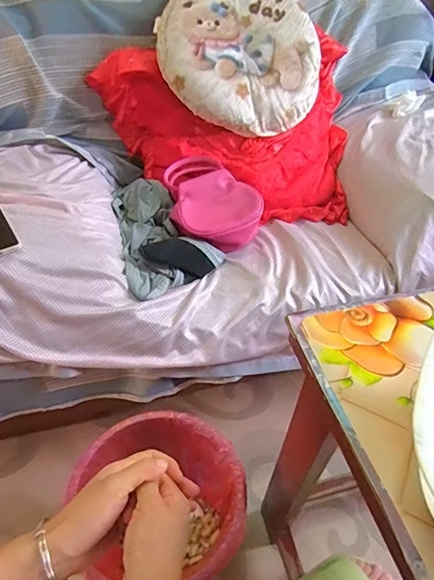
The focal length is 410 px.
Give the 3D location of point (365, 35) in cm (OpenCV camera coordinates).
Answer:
(39.9, -67.9, 110.4)

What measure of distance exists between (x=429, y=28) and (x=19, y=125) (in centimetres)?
110.7

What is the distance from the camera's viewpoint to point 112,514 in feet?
1.144

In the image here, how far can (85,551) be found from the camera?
1.129ft

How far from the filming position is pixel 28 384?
0.717 metres

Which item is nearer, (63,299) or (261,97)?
(63,299)

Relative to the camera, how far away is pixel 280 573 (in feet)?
2.524

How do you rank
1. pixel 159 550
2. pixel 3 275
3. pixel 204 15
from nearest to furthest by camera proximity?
pixel 159 550
pixel 3 275
pixel 204 15

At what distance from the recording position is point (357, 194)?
3.239ft

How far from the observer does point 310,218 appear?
38.16 inches

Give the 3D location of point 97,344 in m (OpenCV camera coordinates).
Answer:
(-0.212, 0.097, 0.718)

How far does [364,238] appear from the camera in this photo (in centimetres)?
94.0

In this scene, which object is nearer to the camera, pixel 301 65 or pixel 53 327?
pixel 53 327

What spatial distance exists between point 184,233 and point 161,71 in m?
0.387

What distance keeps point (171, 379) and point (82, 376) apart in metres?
0.163

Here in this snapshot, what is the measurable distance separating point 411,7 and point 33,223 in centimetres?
110.4

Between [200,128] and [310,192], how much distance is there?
0.317 metres

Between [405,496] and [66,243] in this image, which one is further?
[66,243]

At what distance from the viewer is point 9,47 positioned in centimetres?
93.7

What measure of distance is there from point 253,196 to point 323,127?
0.326 metres

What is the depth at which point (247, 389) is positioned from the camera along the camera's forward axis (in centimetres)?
107.3

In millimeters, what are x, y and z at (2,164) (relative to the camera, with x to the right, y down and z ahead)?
(-453, -264, 866)

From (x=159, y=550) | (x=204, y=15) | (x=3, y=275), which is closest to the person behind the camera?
(x=159, y=550)
